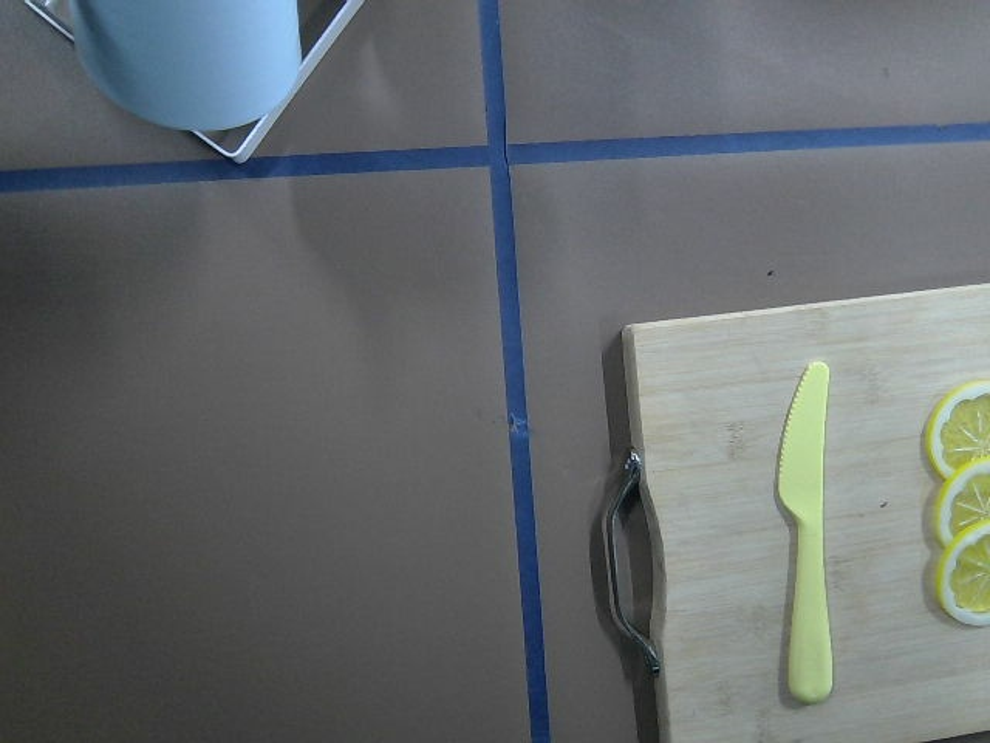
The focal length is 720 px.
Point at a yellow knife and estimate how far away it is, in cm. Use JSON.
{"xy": [802, 448], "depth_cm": 36.1}
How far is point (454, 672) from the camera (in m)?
0.363
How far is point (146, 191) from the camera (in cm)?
33.5
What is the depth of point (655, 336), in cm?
35.2
